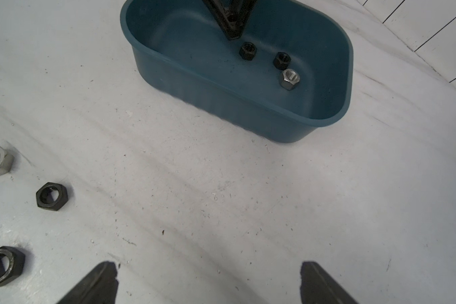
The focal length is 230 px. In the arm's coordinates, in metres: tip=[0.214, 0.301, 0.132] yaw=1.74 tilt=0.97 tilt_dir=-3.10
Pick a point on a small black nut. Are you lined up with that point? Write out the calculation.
Small black nut: at (283, 59)
Spot straight below the gripper: (185, 275)
Error right in the picture ≈ 0.125 m
Error up in the picture ≈ 0.255 m
Picture right, in the arm's axes = (cos(yaw), sin(yaw)) = (cos(1.74), sin(1.74)) = (-0.168, 0.986)
Picture up, in the arm's axes = (-sin(yaw), cos(yaw)) = (-0.986, -0.168)
Move = error right * picture right + error up * picture up = 0.125 * (-0.168, 0.986) + 0.255 * (-0.986, -0.168) = (-0.272, 0.080) m
Goal = tip + move = (0.214, 0.301) + (-0.272, 0.080) = (-0.058, 0.381) m
Distance to move = sqrt((-0.272)^2 + 0.080^2) = 0.284 m
Lined up (within 0.02 m)? 0.284 >= 0.02, so no
